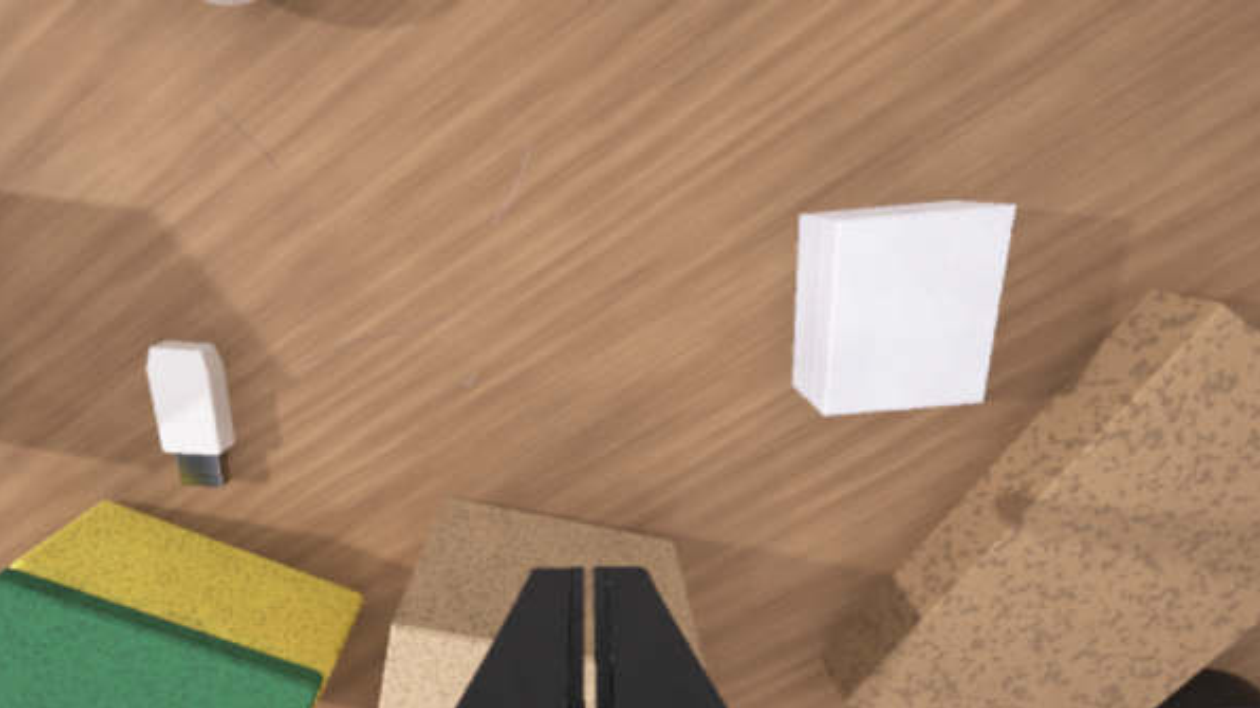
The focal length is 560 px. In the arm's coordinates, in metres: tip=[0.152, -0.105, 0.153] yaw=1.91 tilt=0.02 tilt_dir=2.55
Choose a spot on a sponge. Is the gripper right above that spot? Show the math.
Sponge: pixel (153, 645)
Where the gripper would land: (584, 416)
Error right in the picture: about -0.114 m
Error up in the picture: about -0.046 m
Picture right, in the arm's axes = (cos(yaw), sin(yaw)) = (cos(1.91), sin(1.91)) = (-0.333, 0.943)
Picture up, in the arm's axes = (-sin(yaw), cos(yaw)) = (-0.943, -0.333)
Move = error right * picture right + error up * picture up = -0.114 * (-0.333, 0.943) + (-0.046) * (-0.943, -0.333) = (0.081, -0.092) m
New position = tip + move = (0.152, -0.105) + (0.081, -0.092) = (0.233, -0.197) m
Distance to move = sqrt(0.081^2 + (-0.092)^2) = 0.123 m
Lined up (within 0.02 m)? 0.123 >= 0.02, so no
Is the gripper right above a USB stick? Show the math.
USB stick: pixel (193, 411)
Where the gripper would land: (584, 416)
Error right in the picture: about -0.110 m
Error up in the picture: about 0.008 m
Picture right, in the arm's axes = (cos(yaw), sin(yaw)) = (cos(1.91), sin(1.91)) = (-0.333, 0.943)
Picture up, in the arm's axes = (-sin(yaw), cos(yaw)) = (-0.943, -0.333)
Move = error right * picture right + error up * picture up = -0.110 * (-0.333, 0.943) + 0.008 * (-0.943, -0.333) = (0.029, -0.106) m
New position = tip + move = (0.152, -0.105) + (0.029, -0.106) = (0.181, -0.211) m
Distance to move = sqrt(0.029^2 + (-0.106)^2) = 0.110 m
Lined up (within 0.02 m)? 0.110 >= 0.02, so no
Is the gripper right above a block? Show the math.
Block: pixel (899, 305)
Where the gripper would land: (584, 416)
Error right in the picture: about 0.075 m
Error up in the picture: about 0.039 m
Picture right, in the arm's axes = (cos(yaw), sin(yaw)) = (cos(1.91), sin(1.91)) = (-0.333, 0.943)
Picture up, in the arm's axes = (-sin(yaw), cos(yaw)) = (-0.943, -0.333)
Move = error right * picture right + error up * picture up = 0.075 * (-0.333, 0.943) + 0.039 * (-0.943, -0.333) = (-0.062, 0.058) m
New position = tip + move = (0.152, -0.105) + (-0.062, 0.058) = (0.090, -0.047) m
Distance to move = sqrt((-0.062)^2 + 0.058^2) = 0.085 m
Lined up (within 0.02 m)? 0.085 >= 0.02, so no
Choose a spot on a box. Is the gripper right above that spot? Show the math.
Box: pixel (1083, 554)
Where the gripper would land: (584, 416)
Error right in the picture: about 0.146 m
Error up in the picture: about -0.038 m
Picture right, in the arm's axes = (cos(yaw), sin(yaw)) = (cos(1.91), sin(1.91)) = (-0.333, 0.943)
Picture up, in the arm's axes = (-sin(yaw), cos(yaw)) = (-0.943, -0.333)
Move = error right * picture right + error up * picture up = 0.146 * (-0.333, 0.943) + (-0.038) * (-0.943, -0.333) = (-0.013, 0.150) m
New position = tip + move = (0.152, -0.105) + (-0.013, 0.150) = (0.139, 0.045) m
Distance to move = sqrt((-0.013)^2 + 0.150^2) = 0.151 m
Lined up (within 0.02 m)? 0.151 >= 0.02, so no
